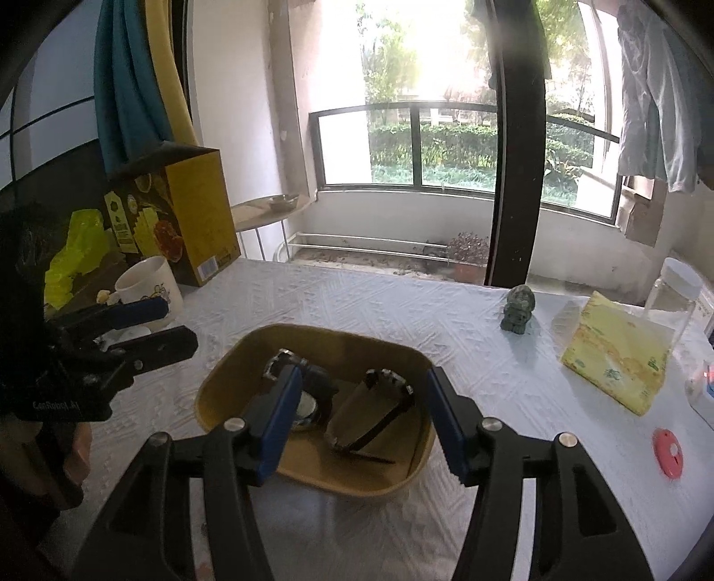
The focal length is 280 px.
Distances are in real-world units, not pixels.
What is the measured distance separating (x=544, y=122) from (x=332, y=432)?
0.474m

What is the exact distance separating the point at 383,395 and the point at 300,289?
22.0cm

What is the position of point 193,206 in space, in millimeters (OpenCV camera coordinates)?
(-270, -151, 365)

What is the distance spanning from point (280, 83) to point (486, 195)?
165.3 centimetres

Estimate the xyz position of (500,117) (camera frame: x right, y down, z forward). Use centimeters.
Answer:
(23.0, -30.0, 33.4)

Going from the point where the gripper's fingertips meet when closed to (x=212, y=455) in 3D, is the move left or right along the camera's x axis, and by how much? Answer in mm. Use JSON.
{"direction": "left", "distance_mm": 43}

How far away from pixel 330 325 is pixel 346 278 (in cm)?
10.6

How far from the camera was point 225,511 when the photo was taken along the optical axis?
0.042 meters

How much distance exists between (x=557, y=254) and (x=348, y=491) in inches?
77.70

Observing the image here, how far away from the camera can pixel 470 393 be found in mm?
216

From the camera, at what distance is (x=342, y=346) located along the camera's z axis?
0.220 m

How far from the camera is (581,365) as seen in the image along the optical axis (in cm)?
19.5

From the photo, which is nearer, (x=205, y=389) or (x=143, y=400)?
(x=205, y=389)

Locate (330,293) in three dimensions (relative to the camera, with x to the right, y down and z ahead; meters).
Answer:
(-0.041, -0.008, 0.369)

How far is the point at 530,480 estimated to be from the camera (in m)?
0.138

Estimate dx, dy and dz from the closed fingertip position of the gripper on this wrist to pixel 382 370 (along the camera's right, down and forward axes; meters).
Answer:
(0.015, 0.016, 0.069)

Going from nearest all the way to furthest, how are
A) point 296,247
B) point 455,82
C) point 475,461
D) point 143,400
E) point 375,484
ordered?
point 475,461, point 375,484, point 143,400, point 455,82, point 296,247

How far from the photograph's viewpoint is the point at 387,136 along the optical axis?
1658 mm

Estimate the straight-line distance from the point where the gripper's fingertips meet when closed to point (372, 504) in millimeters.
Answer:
104

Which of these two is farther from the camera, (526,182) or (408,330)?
(526,182)

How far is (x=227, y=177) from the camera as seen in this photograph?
4.489 ft

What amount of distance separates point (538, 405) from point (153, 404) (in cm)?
38.4

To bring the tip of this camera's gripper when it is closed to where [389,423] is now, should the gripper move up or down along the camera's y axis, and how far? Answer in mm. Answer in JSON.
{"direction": "down", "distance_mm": 59}

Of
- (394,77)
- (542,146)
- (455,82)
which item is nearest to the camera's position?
(542,146)

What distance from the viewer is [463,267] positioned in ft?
5.259

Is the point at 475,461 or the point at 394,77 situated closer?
the point at 475,461

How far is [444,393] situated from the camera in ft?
0.313
